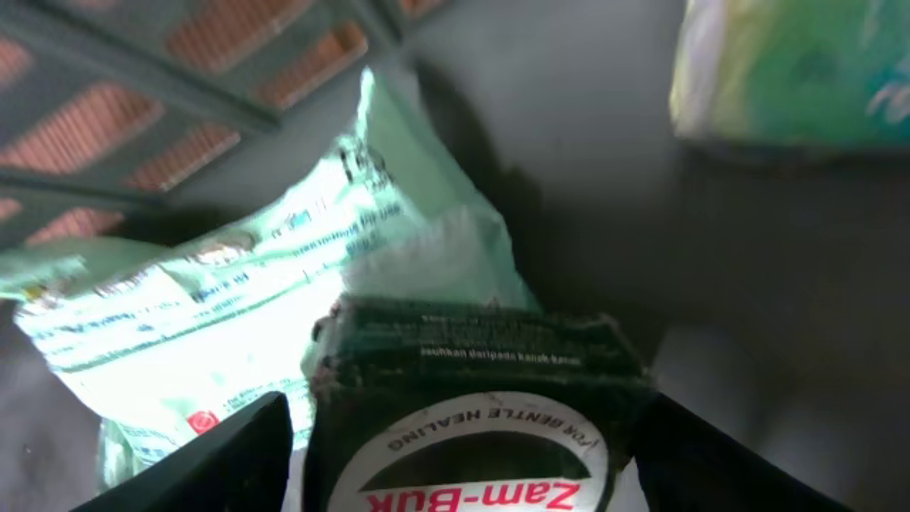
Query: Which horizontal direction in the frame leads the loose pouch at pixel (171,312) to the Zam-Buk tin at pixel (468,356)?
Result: right
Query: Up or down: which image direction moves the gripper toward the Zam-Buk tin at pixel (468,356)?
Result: up
